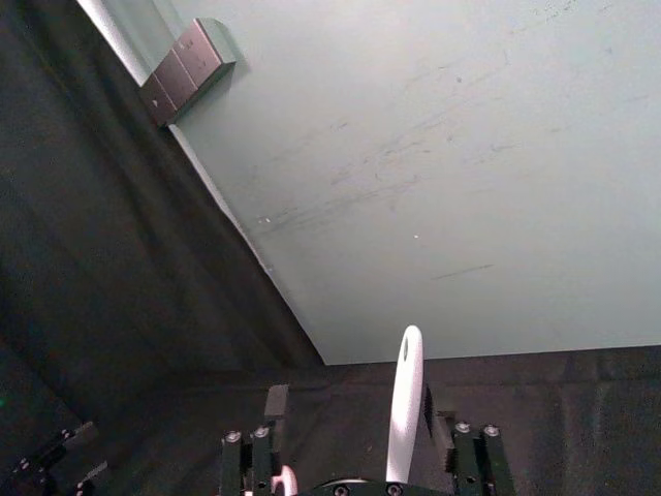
I'd like the distance from the camera to point (282, 57). I need it in centimeters. Reply in plain English.
Somewhere near 71.5 cm.
I'd like the distance from the camera to the handle at pixel (406, 408). I need it in centimeters. Reply in plain English.
Somewhere near 17.4 cm.
I'd like the distance from the camera to point (282, 183). I need it in centimeters. Reply in plain English.
Somewhere near 86.1 cm.
